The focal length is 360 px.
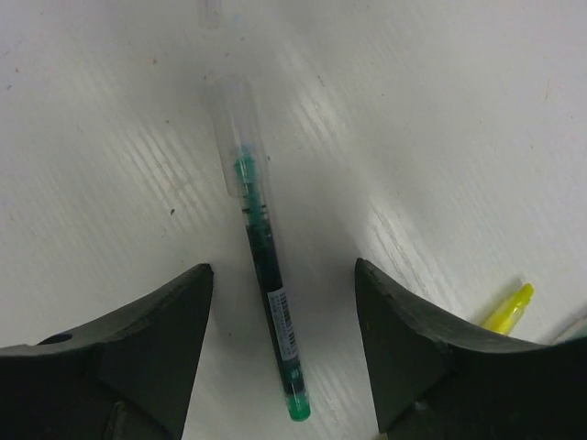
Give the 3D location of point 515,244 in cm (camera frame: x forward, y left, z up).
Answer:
(14.4, -8.8, -0.9)

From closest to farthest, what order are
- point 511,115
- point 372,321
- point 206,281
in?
point 372,321 < point 206,281 < point 511,115

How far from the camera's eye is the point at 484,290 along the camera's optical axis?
147 mm

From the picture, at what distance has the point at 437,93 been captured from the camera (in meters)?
0.138

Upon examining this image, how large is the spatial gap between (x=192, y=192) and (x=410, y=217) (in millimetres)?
88

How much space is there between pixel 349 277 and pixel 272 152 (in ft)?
0.189

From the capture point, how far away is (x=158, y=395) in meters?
0.072

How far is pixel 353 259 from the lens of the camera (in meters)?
0.148

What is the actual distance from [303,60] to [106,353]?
120mm

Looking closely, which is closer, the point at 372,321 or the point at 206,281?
the point at 372,321

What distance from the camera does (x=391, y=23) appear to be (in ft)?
0.443

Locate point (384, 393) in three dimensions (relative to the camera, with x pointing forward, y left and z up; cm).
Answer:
(7.3, -1.8, -3.5)

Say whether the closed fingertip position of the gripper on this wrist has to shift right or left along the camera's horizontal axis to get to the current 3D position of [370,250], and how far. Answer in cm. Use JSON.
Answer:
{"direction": "right", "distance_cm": 3.6}

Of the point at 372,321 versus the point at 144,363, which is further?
the point at 372,321

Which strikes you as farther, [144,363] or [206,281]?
[206,281]

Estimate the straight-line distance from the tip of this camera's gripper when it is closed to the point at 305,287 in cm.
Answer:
1.2

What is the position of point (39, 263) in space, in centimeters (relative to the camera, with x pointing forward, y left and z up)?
(15.4, 11.0, -1.8)

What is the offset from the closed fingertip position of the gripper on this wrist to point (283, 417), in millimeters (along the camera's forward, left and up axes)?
(10, 0, -67)

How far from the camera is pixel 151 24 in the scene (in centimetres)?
13.9

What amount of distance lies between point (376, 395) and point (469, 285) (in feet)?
0.282

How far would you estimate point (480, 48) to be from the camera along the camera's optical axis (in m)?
0.135

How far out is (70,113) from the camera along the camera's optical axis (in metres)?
0.145

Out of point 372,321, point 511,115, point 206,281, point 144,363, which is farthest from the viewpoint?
point 511,115

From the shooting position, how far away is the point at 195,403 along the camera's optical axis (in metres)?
0.098

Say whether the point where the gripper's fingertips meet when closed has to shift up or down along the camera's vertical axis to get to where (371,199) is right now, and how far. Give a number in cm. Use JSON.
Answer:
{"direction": "up", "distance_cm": 2.8}

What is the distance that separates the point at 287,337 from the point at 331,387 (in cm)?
3.2

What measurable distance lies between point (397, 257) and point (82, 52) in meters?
0.150
